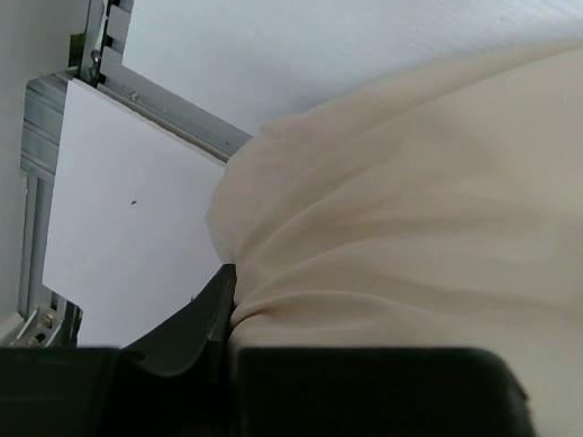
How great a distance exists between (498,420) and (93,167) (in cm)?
35.7

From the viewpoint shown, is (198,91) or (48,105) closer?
(198,91)

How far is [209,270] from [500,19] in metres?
0.253

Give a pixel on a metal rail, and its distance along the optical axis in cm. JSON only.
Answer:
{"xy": [176, 115], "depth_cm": 31.1}

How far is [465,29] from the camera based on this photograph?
231mm

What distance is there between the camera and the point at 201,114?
301 millimetres

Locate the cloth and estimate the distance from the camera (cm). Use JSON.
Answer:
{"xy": [429, 199], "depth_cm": 26.0}

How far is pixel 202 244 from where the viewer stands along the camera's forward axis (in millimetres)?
341

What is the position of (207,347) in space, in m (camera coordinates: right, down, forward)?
(-0.015, 0.023, 0.078)

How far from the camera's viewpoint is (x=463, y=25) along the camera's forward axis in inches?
9.05

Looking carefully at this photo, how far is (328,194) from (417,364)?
237 millimetres

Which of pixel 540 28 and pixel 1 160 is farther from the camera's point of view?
pixel 1 160

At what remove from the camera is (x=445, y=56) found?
9.40 inches

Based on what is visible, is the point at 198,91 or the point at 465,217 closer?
the point at 465,217

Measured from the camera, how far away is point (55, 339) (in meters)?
0.462

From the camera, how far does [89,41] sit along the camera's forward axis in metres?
0.328

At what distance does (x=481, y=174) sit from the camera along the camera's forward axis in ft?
0.822

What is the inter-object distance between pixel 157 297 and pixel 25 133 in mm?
175

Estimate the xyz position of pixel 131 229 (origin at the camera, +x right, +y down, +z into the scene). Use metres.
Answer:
(-0.132, 0.009, 0.358)
